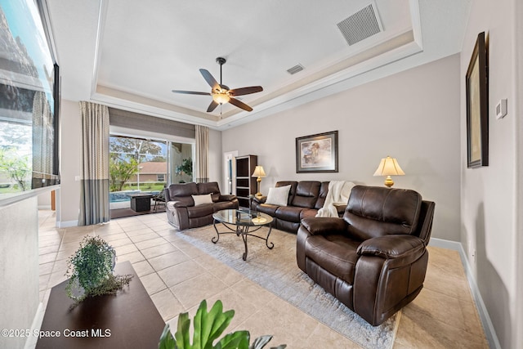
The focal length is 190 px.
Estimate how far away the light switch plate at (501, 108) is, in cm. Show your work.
Edge pixels: (501, 98), (501, 118)
Real span ~ 11.6 cm
Span in the image = 118 - 98 = 20 px
Distance from the camera = focal length * real span / span in the image = 190 * 11.6 / 20 = 110.2 cm
